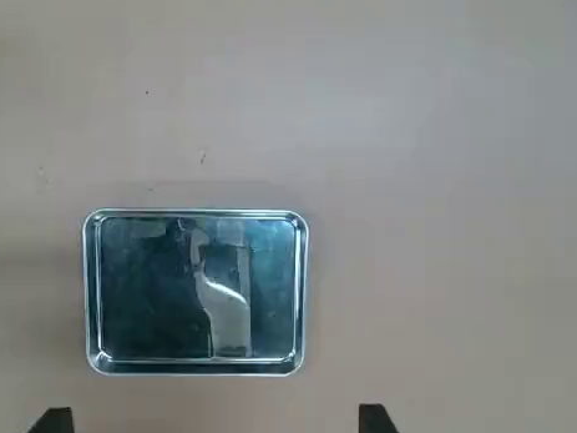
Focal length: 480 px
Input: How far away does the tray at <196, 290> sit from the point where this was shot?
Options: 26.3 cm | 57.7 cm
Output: 57.7 cm
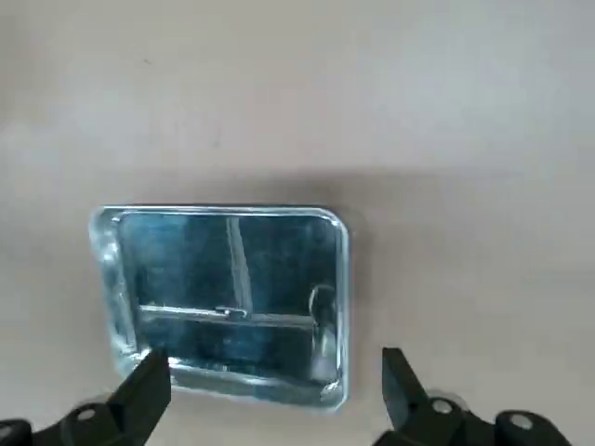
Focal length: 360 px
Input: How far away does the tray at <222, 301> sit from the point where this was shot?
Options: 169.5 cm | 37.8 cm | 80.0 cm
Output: 37.8 cm
